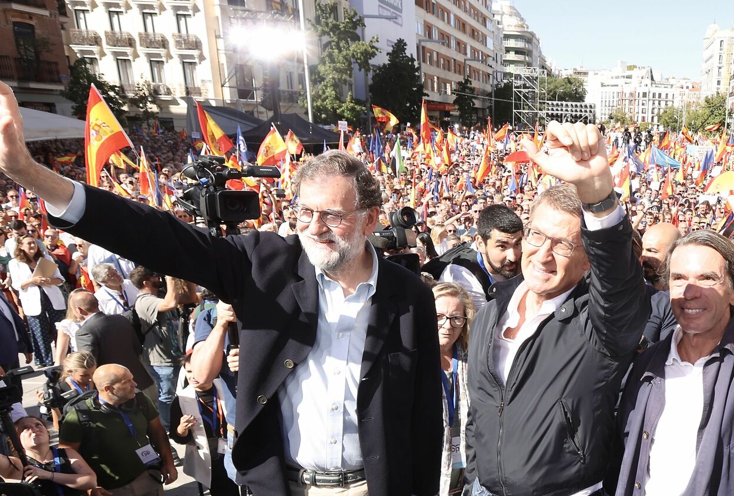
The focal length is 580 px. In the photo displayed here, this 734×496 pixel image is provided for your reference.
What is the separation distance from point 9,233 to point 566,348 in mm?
8889

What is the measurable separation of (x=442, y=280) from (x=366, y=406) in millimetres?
1808

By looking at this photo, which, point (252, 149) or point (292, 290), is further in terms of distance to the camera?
point (252, 149)

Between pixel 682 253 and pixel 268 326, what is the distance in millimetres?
1500

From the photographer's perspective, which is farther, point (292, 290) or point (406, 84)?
point (406, 84)

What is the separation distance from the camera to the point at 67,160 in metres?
17.6

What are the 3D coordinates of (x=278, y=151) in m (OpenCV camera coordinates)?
(-1.91, -2.09, 12.65)

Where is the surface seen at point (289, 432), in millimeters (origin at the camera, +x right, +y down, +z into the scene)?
(-274, 660, 2055)

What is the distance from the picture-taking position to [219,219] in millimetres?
2230

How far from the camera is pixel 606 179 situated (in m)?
1.57

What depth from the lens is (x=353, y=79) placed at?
43.7 metres

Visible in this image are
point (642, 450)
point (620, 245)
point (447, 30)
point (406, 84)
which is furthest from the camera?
point (447, 30)

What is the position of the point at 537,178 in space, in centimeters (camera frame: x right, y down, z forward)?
(478, -193, 1602)

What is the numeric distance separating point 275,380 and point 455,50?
6979 centimetres

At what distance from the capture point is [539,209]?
2.11 m

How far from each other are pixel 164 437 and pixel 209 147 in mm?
8749

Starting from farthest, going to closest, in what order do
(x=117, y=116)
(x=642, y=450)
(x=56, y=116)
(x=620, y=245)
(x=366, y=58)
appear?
(x=366, y=58) → (x=117, y=116) → (x=56, y=116) → (x=642, y=450) → (x=620, y=245)

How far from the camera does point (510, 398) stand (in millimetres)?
2097

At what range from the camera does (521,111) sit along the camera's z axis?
72.2 m

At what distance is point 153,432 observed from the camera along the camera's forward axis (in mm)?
3857

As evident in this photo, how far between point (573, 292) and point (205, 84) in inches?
1445

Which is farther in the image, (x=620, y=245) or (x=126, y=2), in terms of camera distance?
(x=126, y=2)

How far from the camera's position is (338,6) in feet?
145
